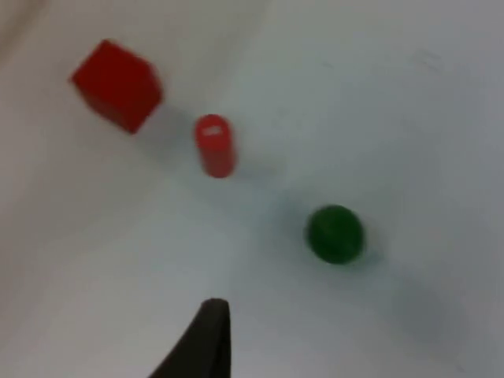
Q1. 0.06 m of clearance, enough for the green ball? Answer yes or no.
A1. yes

